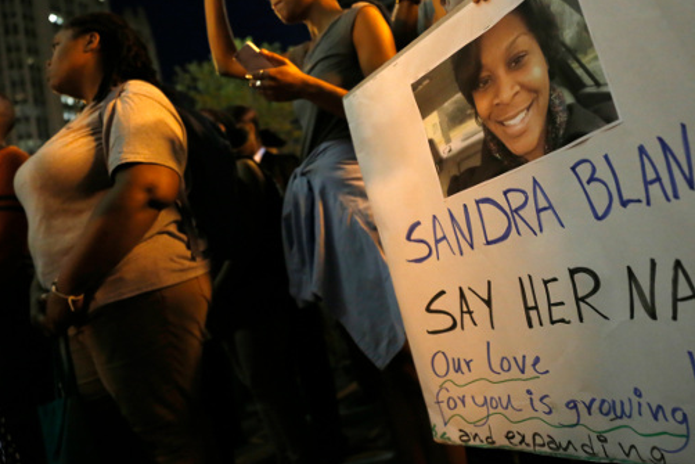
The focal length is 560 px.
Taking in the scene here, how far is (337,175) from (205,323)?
700 mm

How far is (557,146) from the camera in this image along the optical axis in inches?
40.8

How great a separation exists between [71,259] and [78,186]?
0.28 meters

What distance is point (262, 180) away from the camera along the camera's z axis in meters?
2.70

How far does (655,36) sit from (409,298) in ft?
2.77

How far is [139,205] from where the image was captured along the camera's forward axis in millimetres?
1749

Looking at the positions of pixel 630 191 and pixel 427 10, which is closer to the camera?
pixel 630 191

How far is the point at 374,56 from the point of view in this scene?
1.89 meters

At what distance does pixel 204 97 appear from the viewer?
20.3 metres

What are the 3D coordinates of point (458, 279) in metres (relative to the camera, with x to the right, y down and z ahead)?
(0.26, 0.11, 1.31)

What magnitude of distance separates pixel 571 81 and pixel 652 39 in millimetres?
155

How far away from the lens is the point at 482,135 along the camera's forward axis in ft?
3.94

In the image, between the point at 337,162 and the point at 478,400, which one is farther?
the point at 337,162

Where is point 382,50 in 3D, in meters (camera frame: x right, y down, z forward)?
(0.12, -0.62, 1.90)

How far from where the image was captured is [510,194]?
1.16 meters

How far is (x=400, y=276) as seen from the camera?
1.49 metres

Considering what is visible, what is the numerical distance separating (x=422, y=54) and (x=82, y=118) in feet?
4.37

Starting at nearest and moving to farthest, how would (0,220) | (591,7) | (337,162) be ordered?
(591,7) < (337,162) < (0,220)

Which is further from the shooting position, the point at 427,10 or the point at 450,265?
the point at 427,10

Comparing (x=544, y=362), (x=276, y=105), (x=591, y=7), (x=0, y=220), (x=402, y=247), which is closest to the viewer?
(x=591, y=7)

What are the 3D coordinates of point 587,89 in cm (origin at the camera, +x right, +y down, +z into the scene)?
(42, -25, 96)

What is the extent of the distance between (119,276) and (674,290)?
5.04 feet

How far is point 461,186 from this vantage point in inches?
50.2
